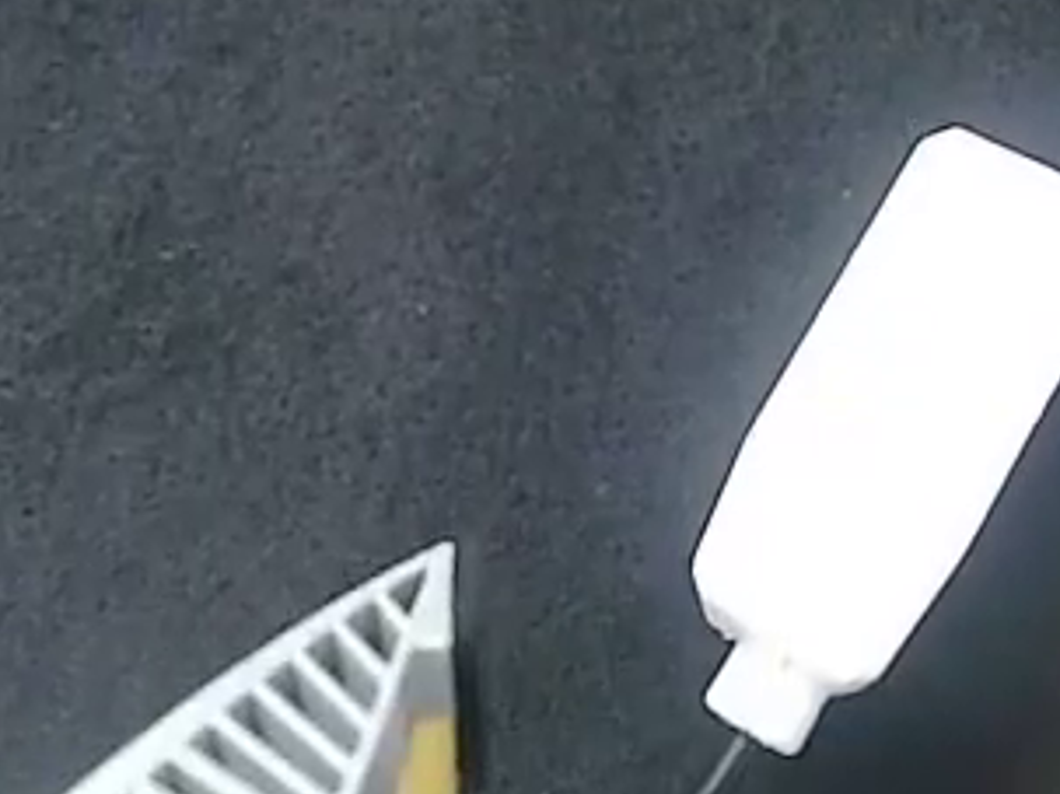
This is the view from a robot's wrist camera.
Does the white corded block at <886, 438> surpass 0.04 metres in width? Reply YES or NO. NO.
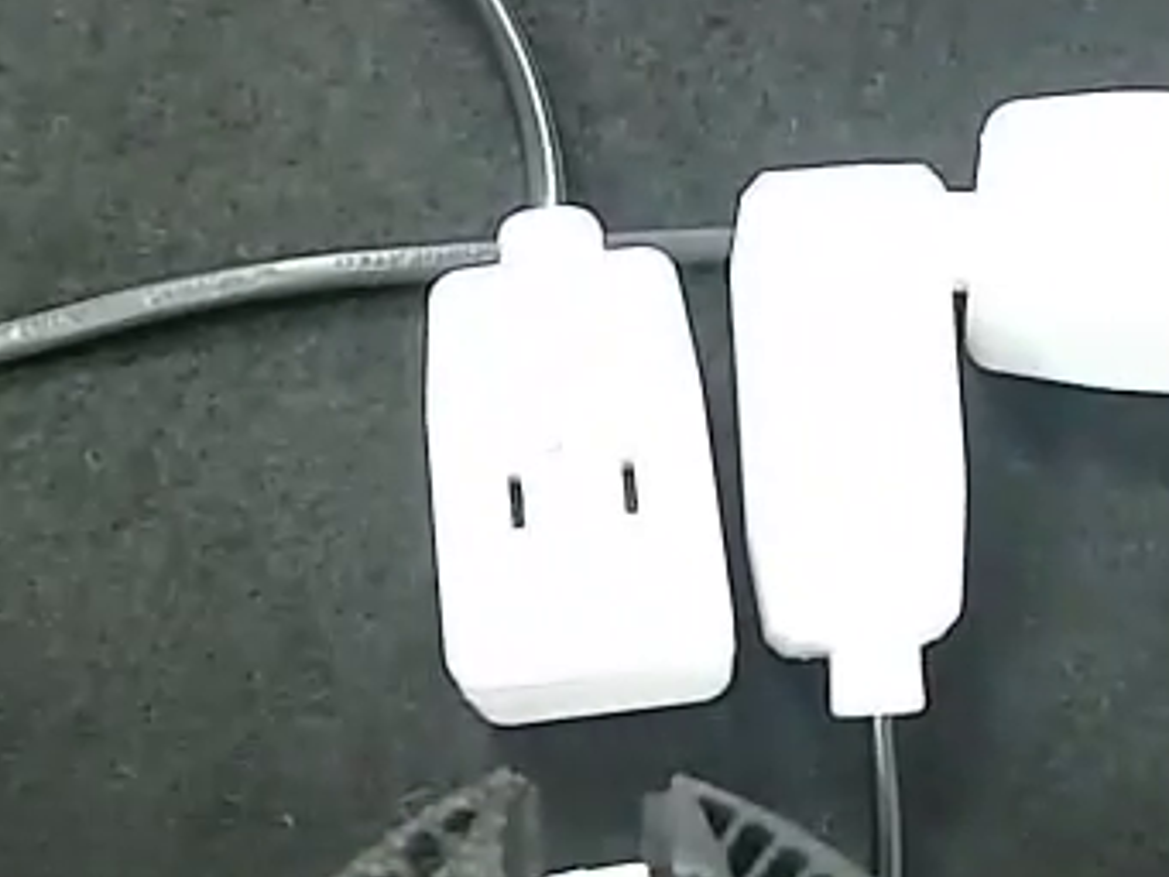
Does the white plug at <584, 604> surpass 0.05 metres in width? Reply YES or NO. NO.
